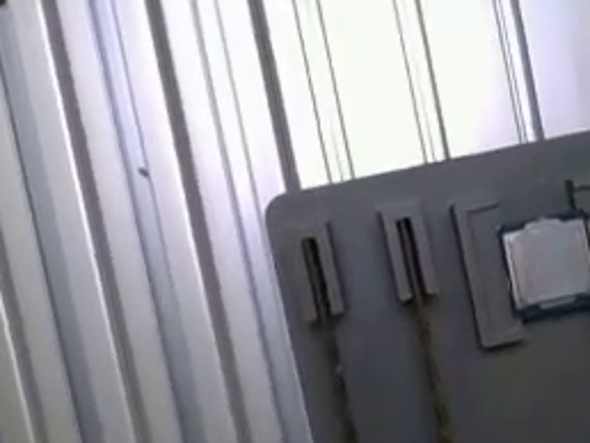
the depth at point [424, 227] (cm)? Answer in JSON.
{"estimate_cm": 33.9}
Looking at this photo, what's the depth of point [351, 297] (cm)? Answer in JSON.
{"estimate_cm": 35.2}
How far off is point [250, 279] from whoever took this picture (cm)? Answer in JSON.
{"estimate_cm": 36.5}
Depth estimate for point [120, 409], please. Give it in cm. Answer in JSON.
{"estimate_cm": 36.7}
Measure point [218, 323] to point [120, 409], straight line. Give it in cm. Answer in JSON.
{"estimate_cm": 5.3}
